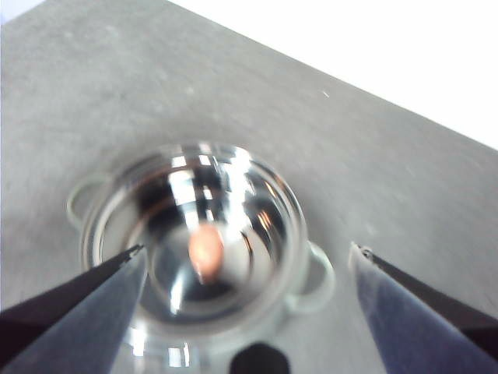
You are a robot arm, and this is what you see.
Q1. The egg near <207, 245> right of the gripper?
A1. no

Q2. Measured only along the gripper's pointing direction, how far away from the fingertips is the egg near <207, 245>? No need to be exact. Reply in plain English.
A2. Only counting the approach direction, the egg near <207, 245> is forward of the fingertip plane by 23 centimeters.

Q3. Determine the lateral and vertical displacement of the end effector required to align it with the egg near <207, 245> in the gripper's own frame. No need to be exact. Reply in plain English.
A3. To line the gripper up with the egg near <207, 245> in its own frame, it should move 5 centimeters to the left and 14 centimeters down.

